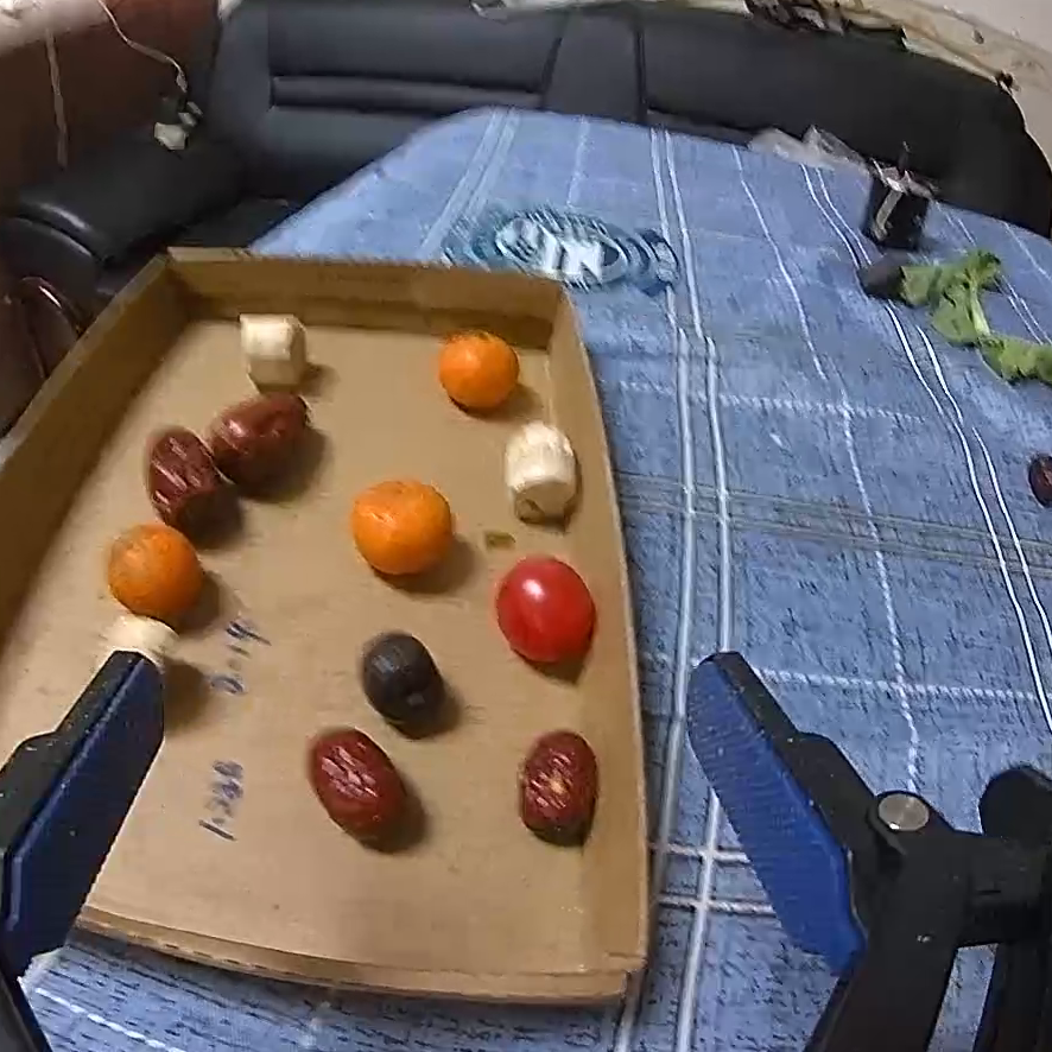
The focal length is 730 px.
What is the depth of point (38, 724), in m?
0.190
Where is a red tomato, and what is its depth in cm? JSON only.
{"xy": [546, 609], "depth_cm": 20.8}
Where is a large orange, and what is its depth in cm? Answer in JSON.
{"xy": [401, 523], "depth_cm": 23.1}
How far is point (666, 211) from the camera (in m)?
0.525
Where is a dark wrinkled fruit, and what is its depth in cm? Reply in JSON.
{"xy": [559, 770], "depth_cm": 17.4}
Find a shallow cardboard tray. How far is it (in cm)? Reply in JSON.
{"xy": [229, 866], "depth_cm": 16.5}
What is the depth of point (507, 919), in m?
0.158
